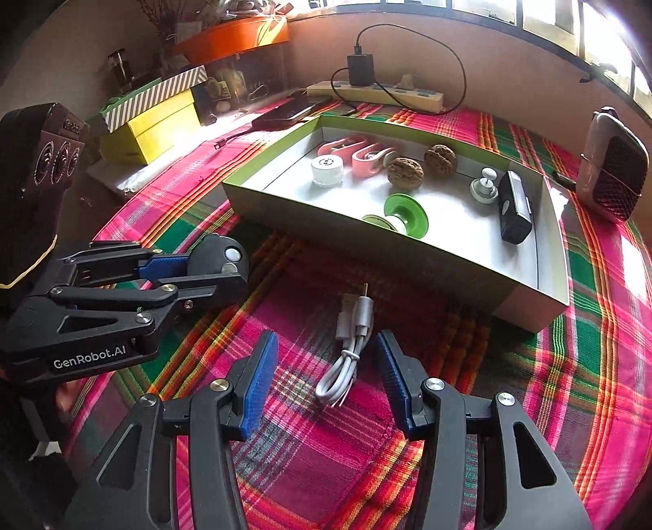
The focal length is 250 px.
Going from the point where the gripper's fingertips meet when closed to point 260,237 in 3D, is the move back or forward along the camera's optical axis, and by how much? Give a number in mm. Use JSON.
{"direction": "forward", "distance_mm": 51}

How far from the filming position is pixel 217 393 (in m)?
0.071

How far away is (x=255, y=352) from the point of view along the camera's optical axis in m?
0.097

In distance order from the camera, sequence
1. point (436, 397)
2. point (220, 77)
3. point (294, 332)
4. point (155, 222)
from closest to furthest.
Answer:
point (436, 397) < point (294, 332) < point (155, 222) < point (220, 77)

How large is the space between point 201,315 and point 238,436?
0.337ft

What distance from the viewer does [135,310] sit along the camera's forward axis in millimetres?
86

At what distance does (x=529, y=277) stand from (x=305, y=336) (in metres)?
0.157

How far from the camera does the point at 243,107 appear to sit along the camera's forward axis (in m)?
0.443

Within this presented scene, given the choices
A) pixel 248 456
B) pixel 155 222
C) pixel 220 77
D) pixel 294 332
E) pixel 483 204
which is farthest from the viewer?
pixel 220 77

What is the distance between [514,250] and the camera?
0.147m

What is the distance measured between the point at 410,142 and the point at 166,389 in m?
0.281

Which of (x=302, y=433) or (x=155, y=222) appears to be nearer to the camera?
(x=302, y=433)

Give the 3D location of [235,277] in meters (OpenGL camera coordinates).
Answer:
(-0.049, -0.002, -0.133)

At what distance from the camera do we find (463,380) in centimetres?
10.6

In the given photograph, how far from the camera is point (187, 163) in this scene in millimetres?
293

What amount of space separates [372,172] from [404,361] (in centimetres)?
17.0

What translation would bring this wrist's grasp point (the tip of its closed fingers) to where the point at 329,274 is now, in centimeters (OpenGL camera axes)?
(0.2, 3.6, -2.5)

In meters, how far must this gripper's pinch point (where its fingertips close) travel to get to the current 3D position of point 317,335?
0.006

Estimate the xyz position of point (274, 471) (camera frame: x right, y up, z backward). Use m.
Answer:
(-0.024, -0.095, -0.090)

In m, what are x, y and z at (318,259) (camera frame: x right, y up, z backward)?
(-0.004, 0.009, -0.162)

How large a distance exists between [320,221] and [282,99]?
0.479m

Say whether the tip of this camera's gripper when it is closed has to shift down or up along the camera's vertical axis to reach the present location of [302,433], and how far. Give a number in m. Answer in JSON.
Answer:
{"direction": "down", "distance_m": 0.040}

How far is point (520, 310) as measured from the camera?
4.19 inches

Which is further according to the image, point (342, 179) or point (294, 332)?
point (342, 179)

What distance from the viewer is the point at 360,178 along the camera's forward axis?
0.209 meters

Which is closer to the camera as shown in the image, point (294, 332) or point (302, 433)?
point (302, 433)
